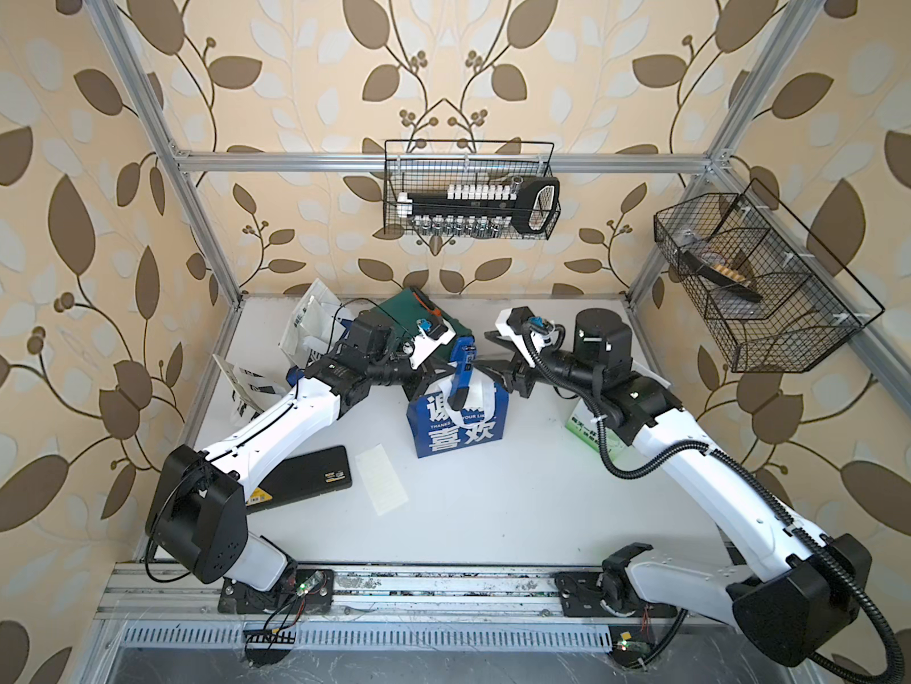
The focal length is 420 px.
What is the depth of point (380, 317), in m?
0.646
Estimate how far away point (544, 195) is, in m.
0.827
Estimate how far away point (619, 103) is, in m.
0.856
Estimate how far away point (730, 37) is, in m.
0.767
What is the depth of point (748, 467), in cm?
85.8
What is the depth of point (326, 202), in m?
1.028
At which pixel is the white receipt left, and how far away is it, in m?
(386, 491), 0.881 m
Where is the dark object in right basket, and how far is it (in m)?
(708, 273), 0.752 m
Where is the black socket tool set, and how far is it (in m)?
(524, 206), 0.853 m
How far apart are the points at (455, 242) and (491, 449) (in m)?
0.541
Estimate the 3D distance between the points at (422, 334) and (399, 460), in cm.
36.3
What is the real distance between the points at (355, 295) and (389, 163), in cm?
42.3
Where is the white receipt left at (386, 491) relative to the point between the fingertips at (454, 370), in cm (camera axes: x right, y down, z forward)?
-13.0, 26.1, 10.9
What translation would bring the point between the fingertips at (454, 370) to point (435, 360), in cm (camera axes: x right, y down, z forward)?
-3.8, -2.1, -3.7
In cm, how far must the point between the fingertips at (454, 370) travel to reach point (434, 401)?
9.4
